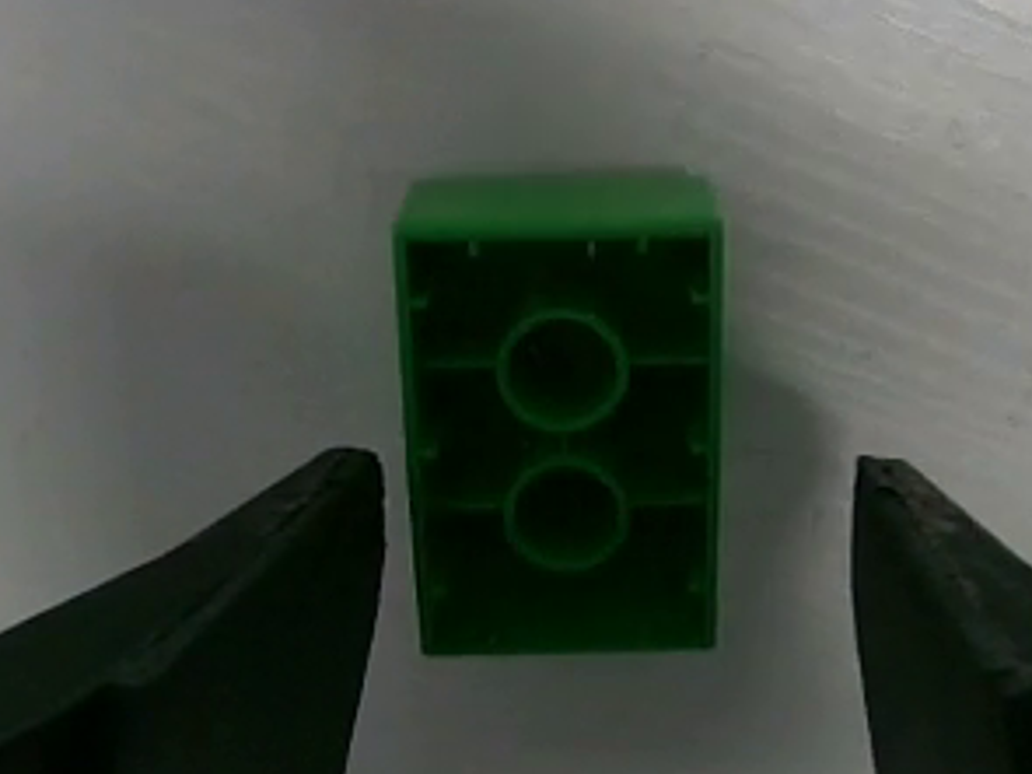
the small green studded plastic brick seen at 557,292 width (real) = 3.1cm
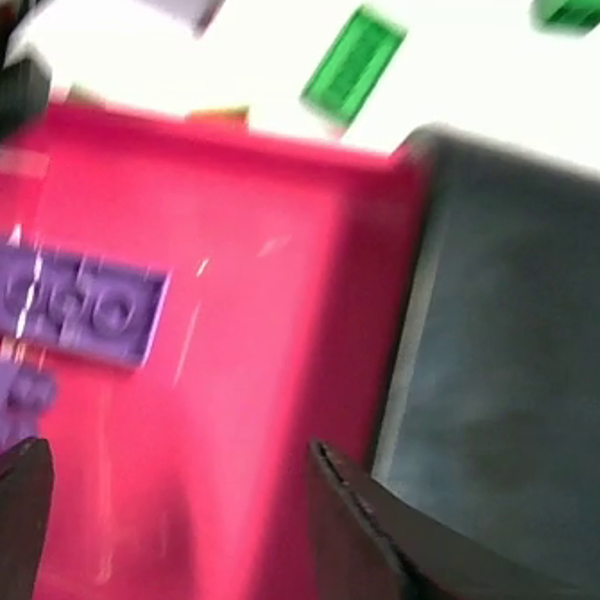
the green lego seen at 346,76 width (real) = 3.1cm
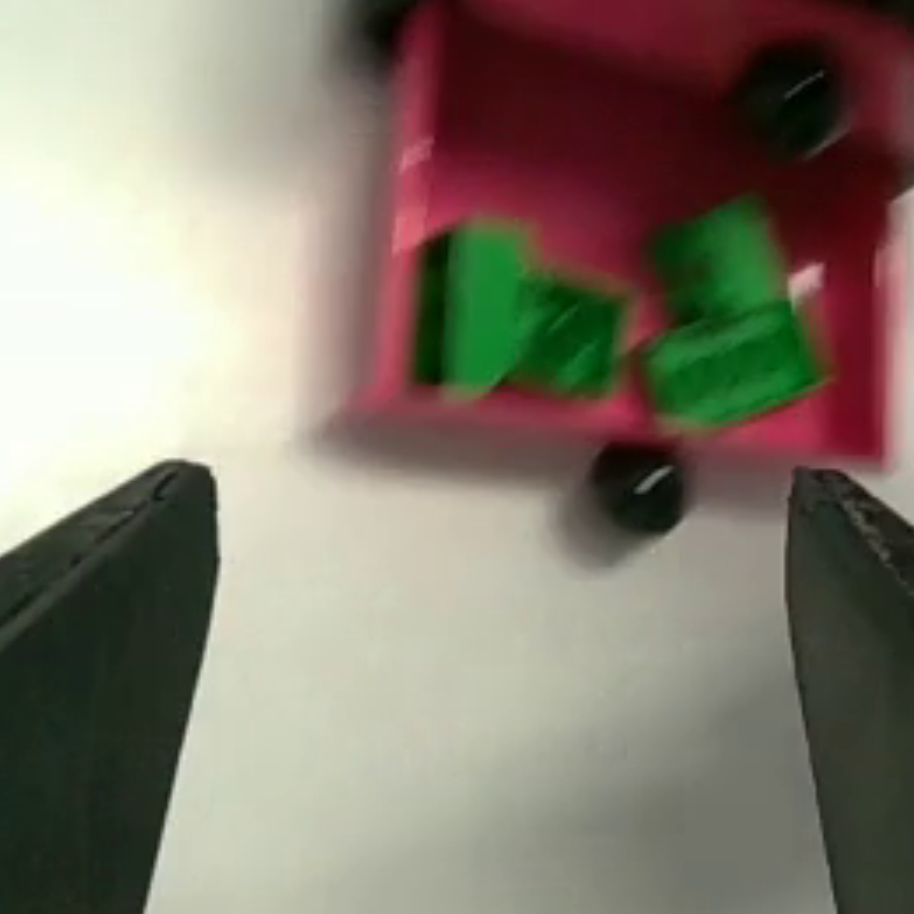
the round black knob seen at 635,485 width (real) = 2.6cm
